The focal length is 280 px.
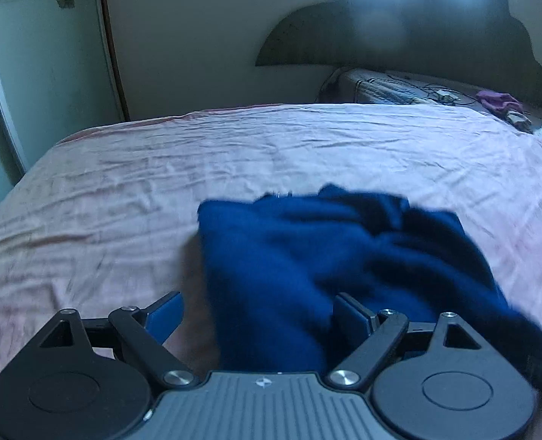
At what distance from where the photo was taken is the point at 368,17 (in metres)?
1.057

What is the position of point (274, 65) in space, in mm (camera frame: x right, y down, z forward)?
(20, -759, 1239)

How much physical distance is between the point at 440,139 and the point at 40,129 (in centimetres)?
118.6

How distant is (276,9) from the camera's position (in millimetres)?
1062

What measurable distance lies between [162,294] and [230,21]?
1342mm

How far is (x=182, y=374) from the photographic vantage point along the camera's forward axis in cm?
6.0

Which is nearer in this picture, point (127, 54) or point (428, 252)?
point (428, 252)

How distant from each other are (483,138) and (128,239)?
0.683 metres

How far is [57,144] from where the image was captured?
0.537 meters

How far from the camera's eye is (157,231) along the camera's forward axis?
0.283m

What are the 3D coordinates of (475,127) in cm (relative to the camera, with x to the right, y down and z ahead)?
(49.3, -22.7, 52.1)

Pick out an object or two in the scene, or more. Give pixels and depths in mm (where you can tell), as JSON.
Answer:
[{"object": "purple cloth", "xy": [497, 101]}, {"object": "pink bedsheet", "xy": [115, 203], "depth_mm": 328}, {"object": "dark headboard", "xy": [418, 33], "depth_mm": 1077}, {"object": "dark blue knit garment", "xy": [342, 256], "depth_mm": 186}, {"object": "quilted pillow", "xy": [399, 89], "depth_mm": 809}]

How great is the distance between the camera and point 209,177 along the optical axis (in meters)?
0.363

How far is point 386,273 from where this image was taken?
0.171 metres

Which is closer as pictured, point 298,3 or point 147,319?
point 147,319

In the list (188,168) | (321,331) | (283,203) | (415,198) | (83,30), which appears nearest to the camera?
(321,331)

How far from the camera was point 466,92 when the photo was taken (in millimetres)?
1022

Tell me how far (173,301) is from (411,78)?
1415 mm
